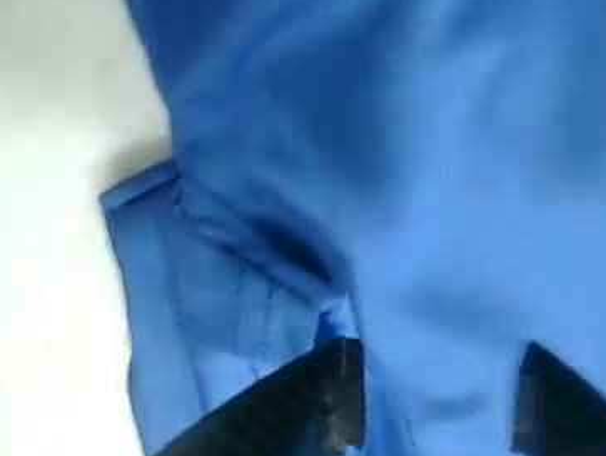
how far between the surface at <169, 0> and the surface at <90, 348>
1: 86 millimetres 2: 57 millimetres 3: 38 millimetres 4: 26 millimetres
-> 1: 86 millimetres
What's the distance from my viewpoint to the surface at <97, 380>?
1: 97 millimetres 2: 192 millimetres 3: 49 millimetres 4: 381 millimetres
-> 2: 192 millimetres
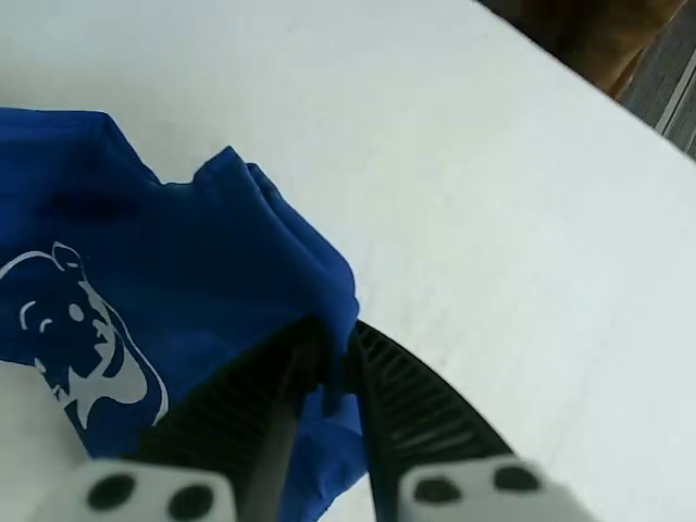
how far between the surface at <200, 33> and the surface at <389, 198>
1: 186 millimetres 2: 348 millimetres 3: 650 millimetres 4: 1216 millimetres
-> 1: 186 millimetres
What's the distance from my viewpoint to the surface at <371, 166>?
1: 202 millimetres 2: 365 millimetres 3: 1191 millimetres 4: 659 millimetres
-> 2: 365 millimetres
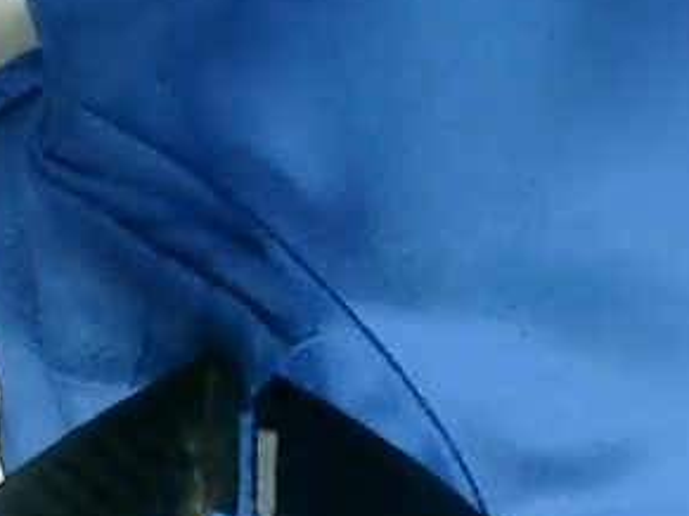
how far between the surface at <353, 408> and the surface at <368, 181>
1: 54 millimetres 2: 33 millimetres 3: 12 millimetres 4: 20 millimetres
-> 2: 33 millimetres
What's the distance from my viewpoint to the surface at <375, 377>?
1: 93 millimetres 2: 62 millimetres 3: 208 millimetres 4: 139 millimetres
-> 4: 139 millimetres
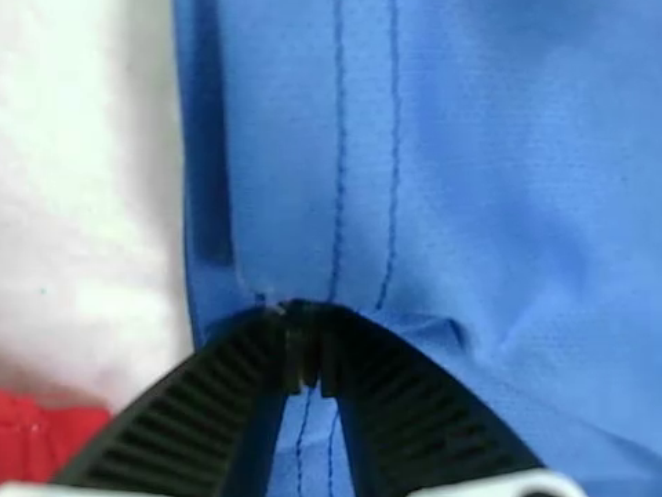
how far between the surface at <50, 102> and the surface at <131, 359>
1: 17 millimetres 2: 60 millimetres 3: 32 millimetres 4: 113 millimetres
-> 2: 60 millimetres
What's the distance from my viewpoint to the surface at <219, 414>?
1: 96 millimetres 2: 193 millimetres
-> 1: 96 millimetres
